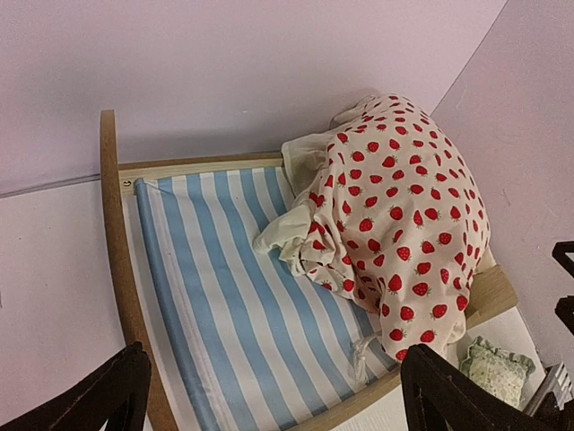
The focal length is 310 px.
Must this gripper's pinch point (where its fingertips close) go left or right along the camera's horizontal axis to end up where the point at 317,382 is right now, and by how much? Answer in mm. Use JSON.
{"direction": "right", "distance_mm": 45}

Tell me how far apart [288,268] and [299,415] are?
0.604 feet

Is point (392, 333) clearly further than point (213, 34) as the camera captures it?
No

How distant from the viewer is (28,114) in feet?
1.073

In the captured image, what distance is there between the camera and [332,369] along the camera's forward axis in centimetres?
32.2

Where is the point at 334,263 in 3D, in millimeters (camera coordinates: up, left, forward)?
(-66, -70, 372)

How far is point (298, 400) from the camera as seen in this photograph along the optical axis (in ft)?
0.934

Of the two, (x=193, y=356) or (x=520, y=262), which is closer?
(x=193, y=356)

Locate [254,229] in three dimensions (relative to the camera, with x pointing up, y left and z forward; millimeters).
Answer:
(-25, 32, 408)

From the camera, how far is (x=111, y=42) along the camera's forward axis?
0.314 metres

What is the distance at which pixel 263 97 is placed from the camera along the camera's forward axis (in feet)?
1.646

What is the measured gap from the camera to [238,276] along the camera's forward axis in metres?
0.358

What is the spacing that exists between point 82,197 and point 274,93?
0.372 metres

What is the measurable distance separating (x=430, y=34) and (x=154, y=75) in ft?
1.696

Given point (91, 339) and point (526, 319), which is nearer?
point (91, 339)

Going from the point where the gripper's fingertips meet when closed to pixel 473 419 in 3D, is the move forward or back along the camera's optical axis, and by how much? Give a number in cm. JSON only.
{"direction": "back", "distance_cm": 4.0}

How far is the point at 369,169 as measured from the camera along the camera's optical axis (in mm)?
398

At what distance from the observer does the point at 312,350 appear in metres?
0.333

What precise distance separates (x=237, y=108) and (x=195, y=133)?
8.5 centimetres

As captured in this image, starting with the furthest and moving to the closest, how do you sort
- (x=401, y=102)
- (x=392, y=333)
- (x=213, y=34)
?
(x=401, y=102) > (x=213, y=34) > (x=392, y=333)

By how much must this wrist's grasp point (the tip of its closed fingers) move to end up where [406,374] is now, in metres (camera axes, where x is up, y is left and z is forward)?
(-0.008, -0.048, 0.002)

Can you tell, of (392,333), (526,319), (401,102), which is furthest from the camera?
(526,319)

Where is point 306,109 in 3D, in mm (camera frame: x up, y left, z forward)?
(195, -54, 565)

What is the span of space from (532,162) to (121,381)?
0.774m

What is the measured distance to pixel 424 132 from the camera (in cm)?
42.3

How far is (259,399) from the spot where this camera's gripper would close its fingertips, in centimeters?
23.2

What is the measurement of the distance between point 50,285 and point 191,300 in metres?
0.229
